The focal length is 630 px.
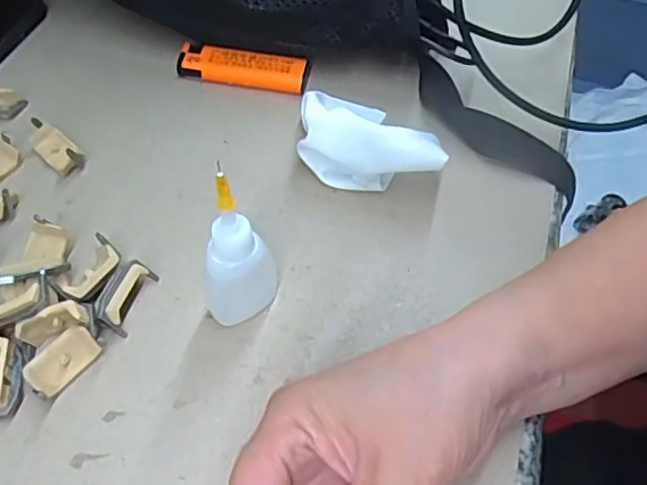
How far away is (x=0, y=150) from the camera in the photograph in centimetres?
35.6

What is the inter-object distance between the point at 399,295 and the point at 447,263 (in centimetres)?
3.3

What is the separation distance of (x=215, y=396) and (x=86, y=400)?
58mm

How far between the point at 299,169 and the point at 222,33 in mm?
104

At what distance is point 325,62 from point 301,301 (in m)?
0.166

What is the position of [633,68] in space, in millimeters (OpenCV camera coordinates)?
(374, -209, 765)

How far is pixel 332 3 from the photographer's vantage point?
1.204 feet

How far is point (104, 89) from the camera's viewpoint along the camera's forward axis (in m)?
0.401

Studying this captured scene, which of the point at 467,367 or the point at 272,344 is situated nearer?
the point at 467,367

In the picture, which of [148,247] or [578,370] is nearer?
[578,370]

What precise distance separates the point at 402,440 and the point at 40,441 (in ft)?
0.531

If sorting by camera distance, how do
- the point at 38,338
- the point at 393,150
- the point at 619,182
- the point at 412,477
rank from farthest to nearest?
the point at 619,182 > the point at 393,150 > the point at 38,338 > the point at 412,477

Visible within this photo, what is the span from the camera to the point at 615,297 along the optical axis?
0.871 feet

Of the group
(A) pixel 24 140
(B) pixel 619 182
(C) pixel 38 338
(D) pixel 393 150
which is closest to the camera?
(C) pixel 38 338

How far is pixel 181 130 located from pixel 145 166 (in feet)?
0.106

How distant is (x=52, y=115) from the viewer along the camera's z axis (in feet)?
1.266

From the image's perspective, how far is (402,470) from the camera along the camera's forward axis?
204mm

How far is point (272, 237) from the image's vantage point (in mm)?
336

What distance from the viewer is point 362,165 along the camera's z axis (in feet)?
1.093

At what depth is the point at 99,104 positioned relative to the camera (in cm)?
39.2

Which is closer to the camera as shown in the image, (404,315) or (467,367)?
(467,367)

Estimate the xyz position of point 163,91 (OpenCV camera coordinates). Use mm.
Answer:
(-100, -94, 395)

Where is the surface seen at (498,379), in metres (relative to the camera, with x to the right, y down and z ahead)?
(0.063, 0.050, 0.230)
